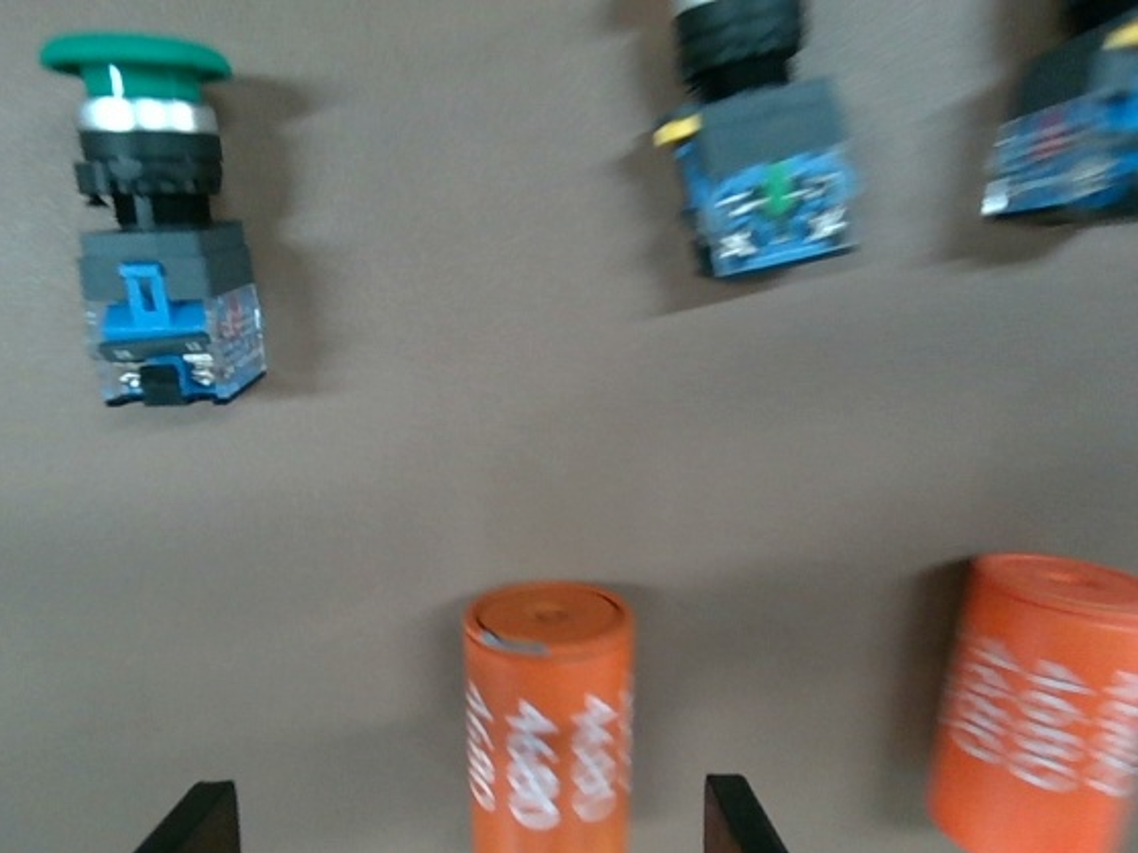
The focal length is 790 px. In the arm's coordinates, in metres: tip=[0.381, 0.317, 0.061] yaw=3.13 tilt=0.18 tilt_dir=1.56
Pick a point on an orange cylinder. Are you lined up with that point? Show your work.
Orange cylinder: pixel (548, 646)
Going straight down, the gripper lands at: (484, 705)
Error right in the image ≈ 0.016 m
Error up in the image ≈ 0.017 m
Image right, in the arm's axes = (cos(yaw), sin(yaw)) = (cos(3.13), sin(3.13)) = (-1.000, 0.012)
Image up, in the arm's axes = (-sin(yaw), cos(yaw)) = (-0.012, -1.000)
Move = error right × image right + error up × image up = 0.016 × (-1.000, 0.012) + 0.017 × (-0.012, -1.000) = (-0.016, -0.017) m
Goal = tip + move = (0.381, 0.317) + (-0.016, -0.017) = (0.365, 0.300) m
Distance to move = √((-0.016)² + (-0.017)²) = 0.023 m
Lined up (within 0.02 m)? 0.023 ≥ 0.02, so no
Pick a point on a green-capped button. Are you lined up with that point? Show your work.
Green-capped button: pixel (127, 66)
Going straight down, the gripper lands at: (484, 705)
Error right in the image ≈ -0.069 m
Error up in the image ≈ 0.147 m
Image right, in the arm's axes = (cos(yaw), sin(yaw)) = (cos(3.13), sin(3.13)) = (-1.000, 0.012)
Image up, in the arm's axes = (-sin(yaw), cos(yaw)) = (-0.012, -1.000)
Move = error right × image right + error up × image up = -0.069 × (-1.000, 0.012) + 0.147 × (-0.012, -1.000) = (0.067, -0.148) m
Goal = tip + move = (0.381, 0.317) + (0.067, -0.148) = (0.448, 0.169) m
Distance to move = √(0.067² + (-0.148)²) = 0.162 m
Lined up (within 0.02 m)? 0.162 ≥ 0.02, so no
